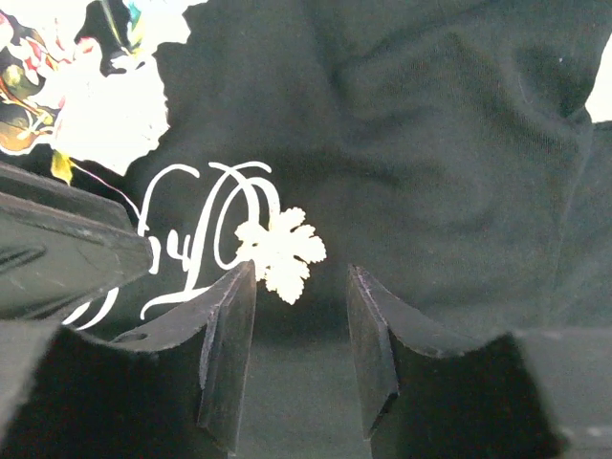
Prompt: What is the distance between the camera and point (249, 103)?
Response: 6.1 inches

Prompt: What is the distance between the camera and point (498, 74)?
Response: 5.9 inches

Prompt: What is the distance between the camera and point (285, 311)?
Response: 6.8 inches

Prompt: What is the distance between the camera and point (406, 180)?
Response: 6.4 inches

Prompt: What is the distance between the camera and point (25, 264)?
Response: 4.4 inches

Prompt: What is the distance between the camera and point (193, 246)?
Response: 6.6 inches

